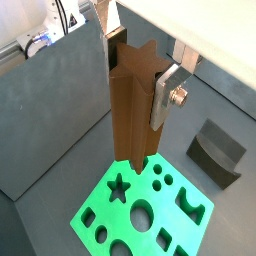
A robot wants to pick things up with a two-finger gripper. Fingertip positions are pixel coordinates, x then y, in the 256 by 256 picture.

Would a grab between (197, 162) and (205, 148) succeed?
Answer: Yes

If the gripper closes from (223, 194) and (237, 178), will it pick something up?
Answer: No

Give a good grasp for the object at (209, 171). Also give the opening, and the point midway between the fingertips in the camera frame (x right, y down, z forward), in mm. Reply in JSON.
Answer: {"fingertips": [[204, 174], [218, 160]], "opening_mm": 57, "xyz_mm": [231, 77, 414]}

